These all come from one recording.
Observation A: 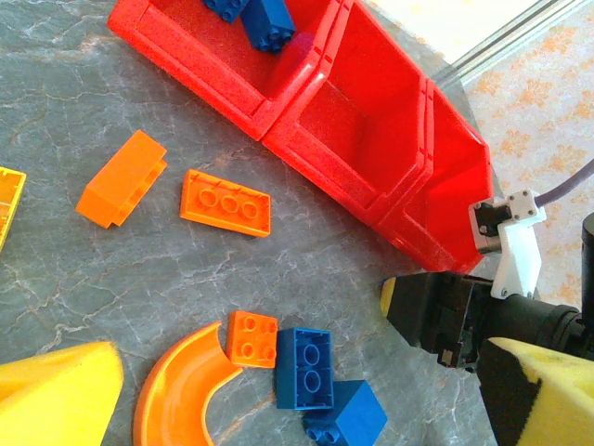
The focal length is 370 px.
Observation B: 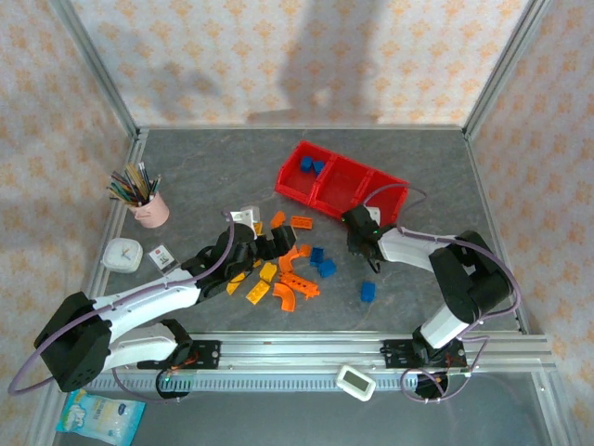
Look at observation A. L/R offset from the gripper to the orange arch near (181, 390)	6.0cm to the left.
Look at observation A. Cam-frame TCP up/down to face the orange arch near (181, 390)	Down.
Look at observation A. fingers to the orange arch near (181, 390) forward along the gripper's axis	6.1cm.
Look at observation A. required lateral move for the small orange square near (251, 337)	Left.
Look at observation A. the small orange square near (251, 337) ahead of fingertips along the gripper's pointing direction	10.4cm.
